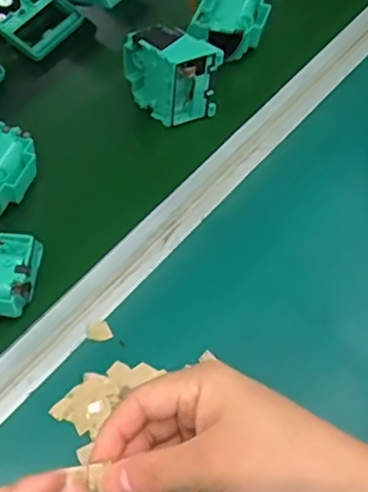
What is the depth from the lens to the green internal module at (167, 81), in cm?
52.6
